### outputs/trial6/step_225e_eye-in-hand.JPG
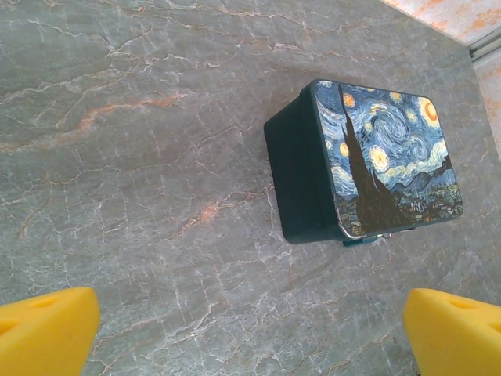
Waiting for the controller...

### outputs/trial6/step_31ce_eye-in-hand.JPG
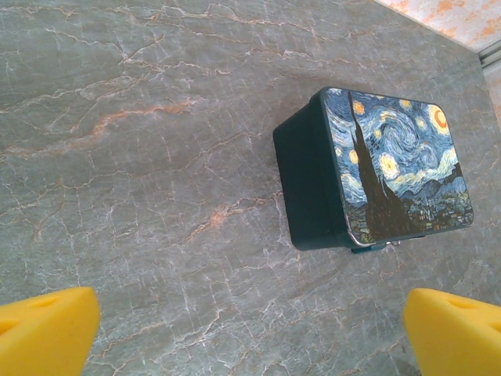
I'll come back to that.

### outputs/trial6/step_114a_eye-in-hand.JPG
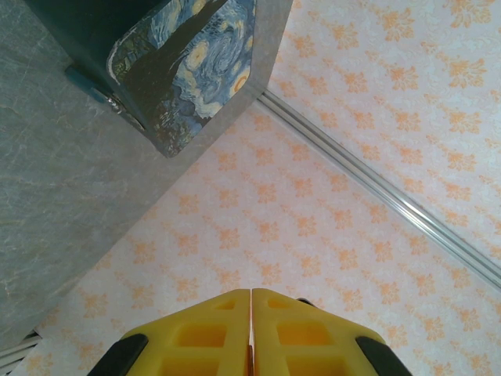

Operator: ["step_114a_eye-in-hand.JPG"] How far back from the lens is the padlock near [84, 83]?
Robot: 22.9 centimeters
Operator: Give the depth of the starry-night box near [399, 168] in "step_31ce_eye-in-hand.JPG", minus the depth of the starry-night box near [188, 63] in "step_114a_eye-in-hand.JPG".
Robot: 4.5 centimeters
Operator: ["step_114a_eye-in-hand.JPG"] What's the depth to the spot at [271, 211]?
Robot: 73.3 centimeters
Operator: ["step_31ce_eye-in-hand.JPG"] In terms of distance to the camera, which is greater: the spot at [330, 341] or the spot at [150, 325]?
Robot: The spot at [330, 341]
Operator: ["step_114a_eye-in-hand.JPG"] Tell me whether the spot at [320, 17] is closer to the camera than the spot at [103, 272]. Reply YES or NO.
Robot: YES
